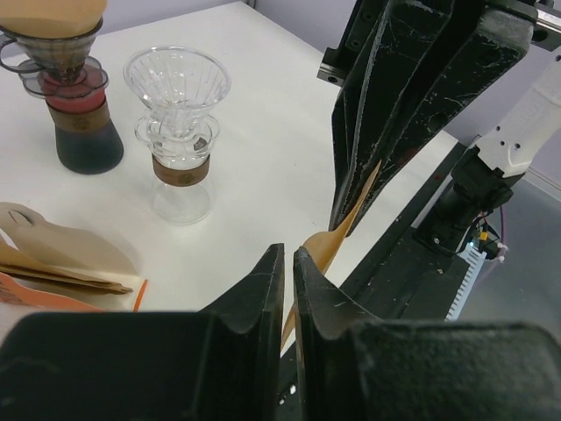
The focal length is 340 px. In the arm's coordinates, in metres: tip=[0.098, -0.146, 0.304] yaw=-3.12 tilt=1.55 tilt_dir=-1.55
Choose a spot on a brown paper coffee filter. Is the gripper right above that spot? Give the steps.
Brown paper coffee filter: pixel (51, 19)
Spot straight below the gripper: (234, 394)
Offset right in the image ~ -0.227 m
Offset up in the image ~ 0.276 m
Image right, in the arm's axes = (cos(yaw), sin(yaw)) = (cos(-3.12), sin(-3.12)) = (-1.000, -0.022)
Image up, in the arm's axes = (-sin(yaw), cos(yaw)) = (0.022, -1.000)
Move = offset right * image right + offset up * image up = -0.227 * (-1.000, -0.022) + 0.276 * (0.022, -1.000) = (0.233, -0.271) m
Target = tip + move = (0.098, -0.146) + (0.233, -0.271) = (0.331, -0.417) m
Length of the move = sqrt(0.233**2 + (-0.271)**2) = 0.357 m
Lined up (within 0.02 m)? 0.357 >= 0.02, so no
